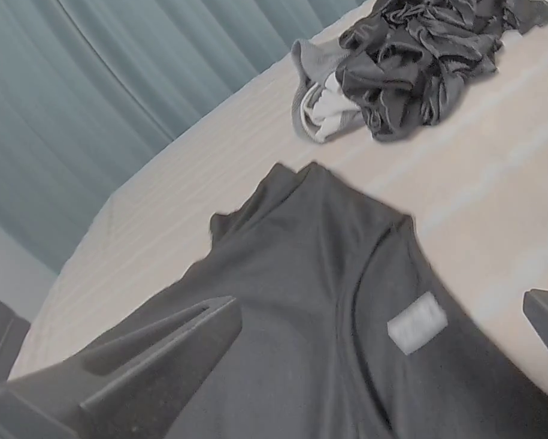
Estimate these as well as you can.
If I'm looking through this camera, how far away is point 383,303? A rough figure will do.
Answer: 19 cm
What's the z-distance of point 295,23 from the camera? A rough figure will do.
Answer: 129 cm
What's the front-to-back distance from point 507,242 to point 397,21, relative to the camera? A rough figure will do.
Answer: 14 cm
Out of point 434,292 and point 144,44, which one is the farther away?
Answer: Point 144,44
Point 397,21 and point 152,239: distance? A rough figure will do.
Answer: 56 cm
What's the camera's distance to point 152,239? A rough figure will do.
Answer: 61 cm
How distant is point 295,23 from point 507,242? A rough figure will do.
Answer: 147 cm
